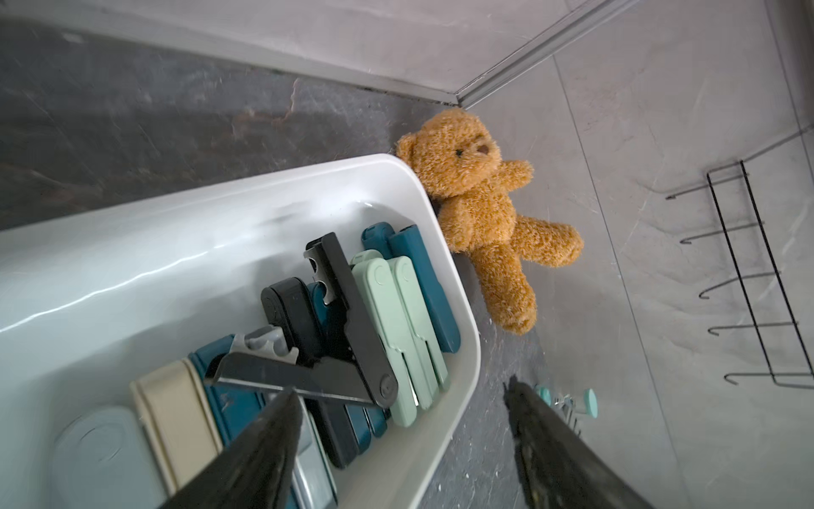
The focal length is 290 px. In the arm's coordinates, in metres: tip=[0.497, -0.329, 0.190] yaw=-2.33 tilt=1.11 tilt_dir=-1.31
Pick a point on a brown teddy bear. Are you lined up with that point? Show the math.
Brown teddy bear: at (450, 152)
Where the gripper would land if it went straight down: (252, 390)
Error right in the picture ≈ 0.183 m
Error up in the picture ≈ 0.260 m
Picture right, in the arm's axes = (cos(yaw), sin(yaw)) = (cos(-2.33), sin(-2.33)) = (-0.688, -0.725)
Picture up, in the arm's axes = (-sin(yaw), cos(yaw)) = (0.725, -0.688)
Move = error right × picture right + error up × picture up = 0.183 × (-0.688, -0.725) + 0.260 × (0.725, -0.688) = (0.063, -0.312) m
Goal = tip + move = (0.497, -0.329) + (0.063, -0.312) = (0.560, -0.641) m
Length of the move = √(0.063² + (-0.312)²) = 0.318 m
Lined up (within 0.02 m)? 0.318 ≥ 0.02, so no
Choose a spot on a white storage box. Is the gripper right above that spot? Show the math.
White storage box: at (128, 283)
Where the gripper would land if it went straight down: (252, 390)
Error right in the picture ≈ -0.074 m
Error up in the picture ≈ 0.058 m
Picture right, in the arm's axes = (cos(yaw), sin(yaw)) = (cos(-2.33), sin(-2.33)) = (-0.688, -0.725)
Picture up, in the arm's axes = (-sin(yaw), cos(yaw)) = (0.725, -0.688)
Move = error right × picture right + error up × picture up = -0.074 × (-0.688, -0.725) + 0.058 × (0.725, -0.688) = (0.093, 0.014) m
Goal = tip + move = (0.497, -0.329) + (0.093, 0.014) = (0.590, -0.315) m
Length of the move = √(0.093² + 0.014²) = 0.094 m
Lined up (within 0.02 m)? 0.094 ≥ 0.02, so no
